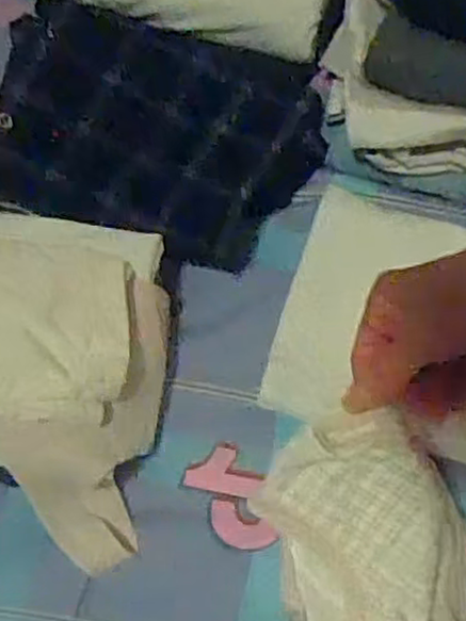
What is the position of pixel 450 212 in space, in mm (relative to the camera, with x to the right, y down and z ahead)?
(192, -86, 659)

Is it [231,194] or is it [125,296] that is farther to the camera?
[231,194]

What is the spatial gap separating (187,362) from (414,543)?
26.7cm

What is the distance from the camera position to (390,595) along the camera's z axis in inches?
16.66

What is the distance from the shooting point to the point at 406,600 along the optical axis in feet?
1.377

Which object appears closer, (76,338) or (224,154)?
(76,338)

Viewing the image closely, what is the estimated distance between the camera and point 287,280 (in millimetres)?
659

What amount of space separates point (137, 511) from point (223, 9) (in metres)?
0.427

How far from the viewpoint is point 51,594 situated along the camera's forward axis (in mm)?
568

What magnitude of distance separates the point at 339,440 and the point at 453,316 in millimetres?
93

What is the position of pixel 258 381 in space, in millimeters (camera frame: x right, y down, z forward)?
(22, 60, 632)

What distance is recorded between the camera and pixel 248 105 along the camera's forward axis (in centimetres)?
66.1

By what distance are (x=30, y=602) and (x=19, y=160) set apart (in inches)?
14.14

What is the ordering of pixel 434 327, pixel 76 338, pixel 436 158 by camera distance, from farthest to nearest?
pixel 436 158 → pixel 76 338 → pixel 434 327

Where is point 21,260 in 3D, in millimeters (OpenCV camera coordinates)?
(-155, -36, 567)

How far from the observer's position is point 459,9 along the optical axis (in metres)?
0.594

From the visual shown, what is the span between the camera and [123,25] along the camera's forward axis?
662mm

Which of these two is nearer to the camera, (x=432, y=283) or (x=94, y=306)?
(x=432, y=283)

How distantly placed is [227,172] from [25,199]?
0.580ft

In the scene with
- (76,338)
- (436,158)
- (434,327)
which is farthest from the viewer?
(436,158)

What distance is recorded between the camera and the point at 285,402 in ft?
2.047

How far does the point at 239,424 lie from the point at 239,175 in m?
0.217

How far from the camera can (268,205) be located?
66.6 cm
